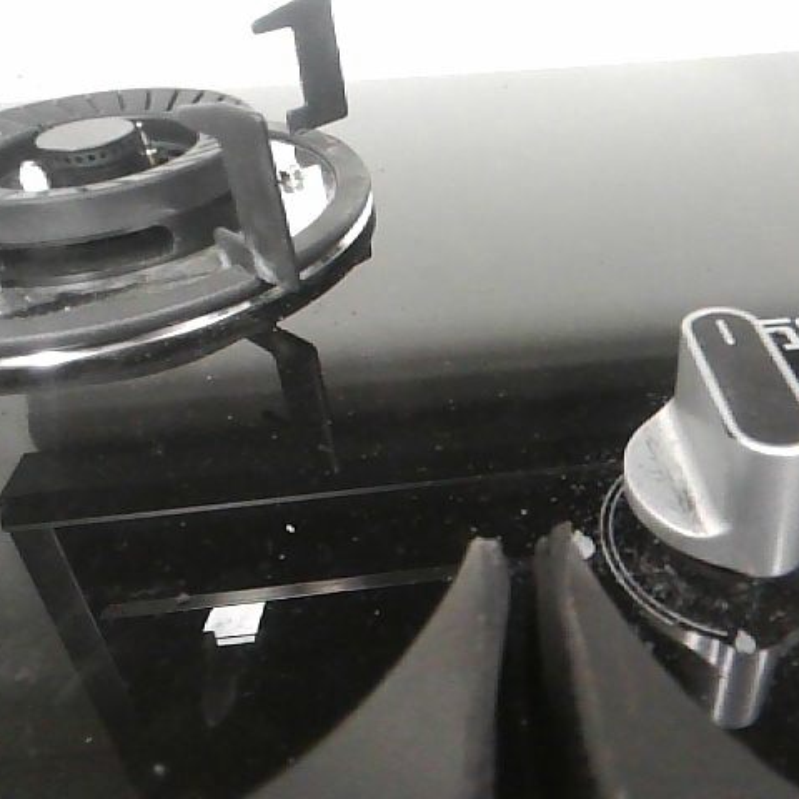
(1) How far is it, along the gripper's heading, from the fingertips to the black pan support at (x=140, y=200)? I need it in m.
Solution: 0.18m.
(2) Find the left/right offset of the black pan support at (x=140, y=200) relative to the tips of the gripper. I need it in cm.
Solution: Left 12cm.
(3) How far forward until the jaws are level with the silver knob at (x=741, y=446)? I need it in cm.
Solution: 2cm.
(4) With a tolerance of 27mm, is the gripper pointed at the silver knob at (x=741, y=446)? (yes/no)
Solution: No.
